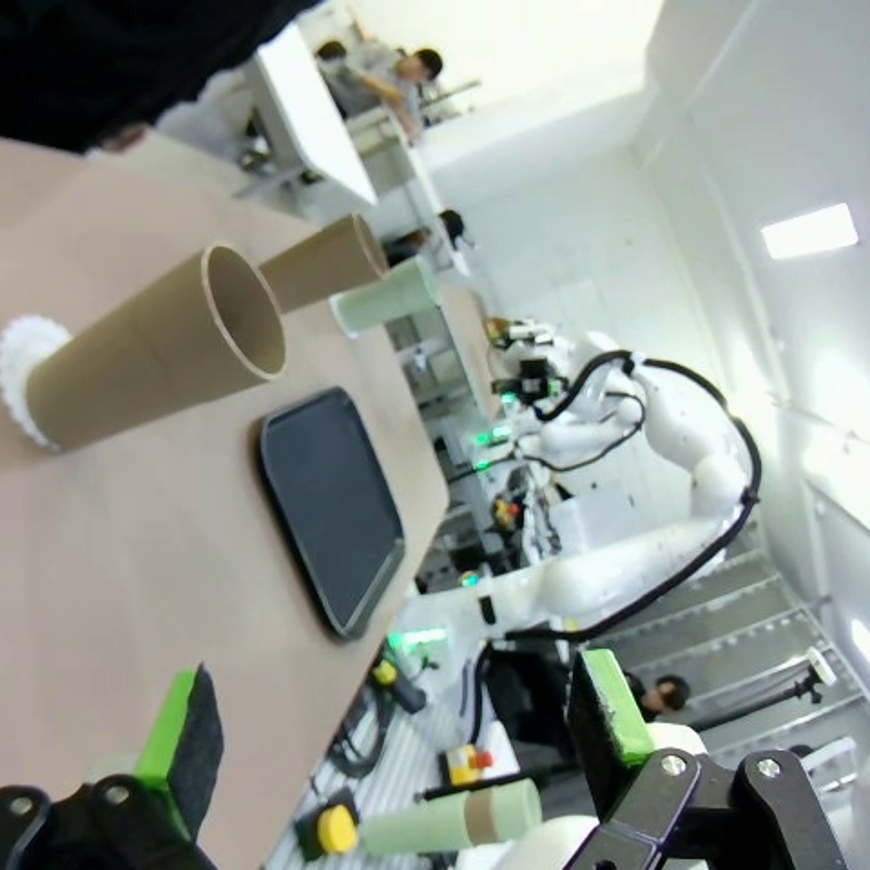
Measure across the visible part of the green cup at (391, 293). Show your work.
Physical span: about 17.1 cm
Endpoints: (336, 314), (433, 279)
Span in the image = sqrt((433 - 336)^2 + (314 - 279)^2) = 103 px
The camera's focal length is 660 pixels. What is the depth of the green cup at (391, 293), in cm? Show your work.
Depth = focal length * physical span / span in the image = 660 * 17.1 / 103 = 109.6 cm
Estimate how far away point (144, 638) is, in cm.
42.7
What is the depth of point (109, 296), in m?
0.518
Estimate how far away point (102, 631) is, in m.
0.394
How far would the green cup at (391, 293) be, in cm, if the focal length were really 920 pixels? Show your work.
Depth = focal length * physical span / span in the image = 920 * 17.1 / 103 = 152.7 cm
